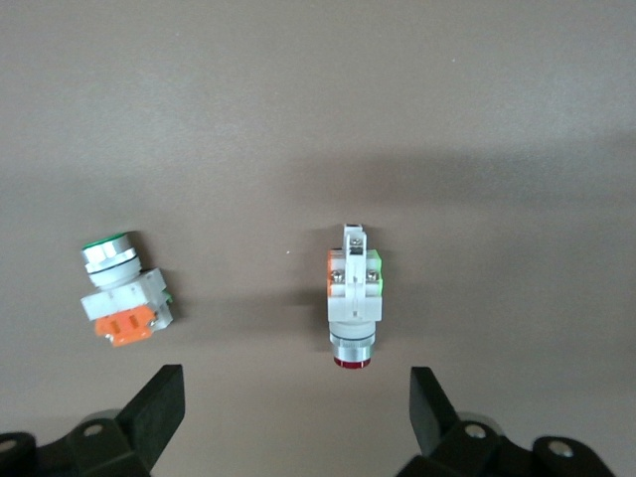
Which one is less far from the gripper tips: the red button at (354, 298) or the orange block at (126, 325)?
Options: the orange block | the red button
the red button
